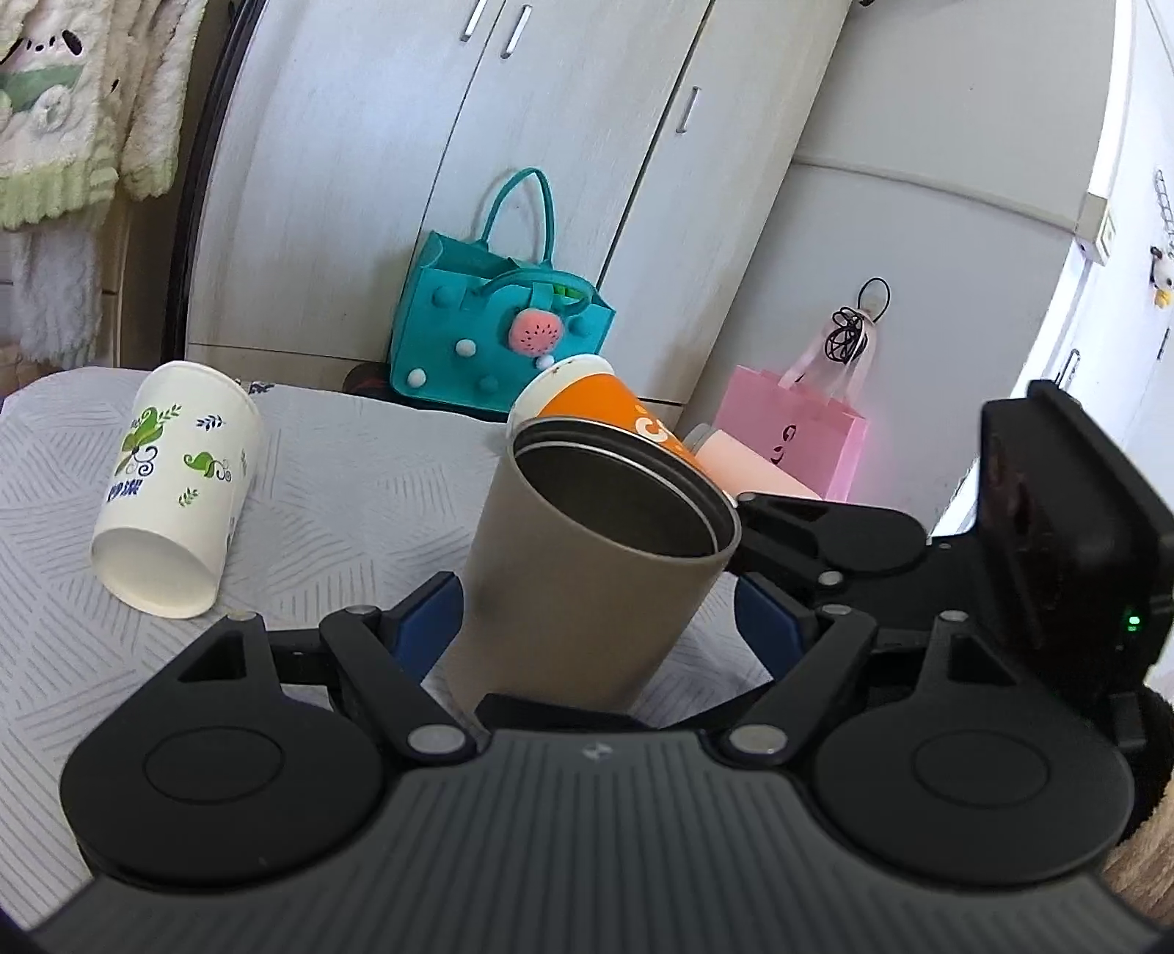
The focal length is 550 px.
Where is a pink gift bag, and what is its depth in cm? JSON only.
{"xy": [805, 425], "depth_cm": 91.6}
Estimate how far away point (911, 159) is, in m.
0.813
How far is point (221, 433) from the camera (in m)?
0.174
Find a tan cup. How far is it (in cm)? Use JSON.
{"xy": [601, 544], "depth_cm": 13.2}
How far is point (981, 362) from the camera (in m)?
0.696
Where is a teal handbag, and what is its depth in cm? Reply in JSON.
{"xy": [467, 346], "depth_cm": 72.2}
